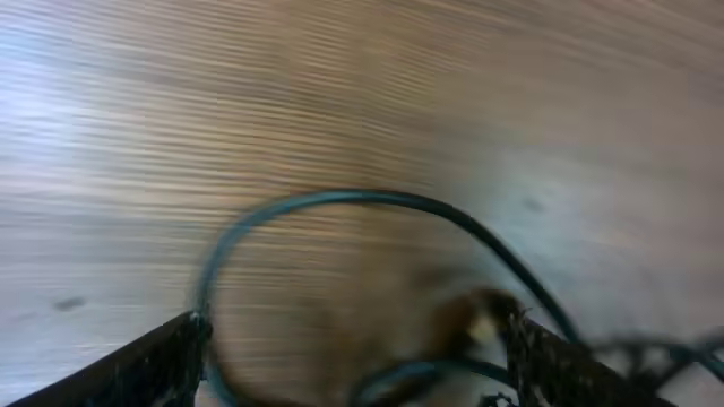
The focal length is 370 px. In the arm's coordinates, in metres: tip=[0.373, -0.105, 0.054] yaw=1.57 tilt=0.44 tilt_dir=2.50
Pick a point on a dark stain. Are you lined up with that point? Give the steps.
Dark stain: at (71, 303)
Going straight down, the gripper lands at: (318, 266)
Error right in the picture ≈ -0.092 m
Error up in the picture ≈ -0.008 m
Picture right, in the arm's axes = (cos(yaw), sin(yaw)) = (cos(1.57), sin(1.57)) = (0.001, 1.000)
Picture up, in the arm's axes = (-sin(yaw), cos(yaw)) = (-1.000, 0.001)
Move = error right × picture right + error up × picture up = -0.092 × (0.001, 1.000) + (-0.008) × (-1.000, 0.001) = (0.008, -0.092) m
New position = tip + move = (0.373, -0.105) + (0.008, -0.092) = (0.381, -0.197) m
Length of the move = √(0.008² + (-0.092)²) = 0.092 m
Lined up (within 0.02 m)? 0.092 ≥ 0.02, so no
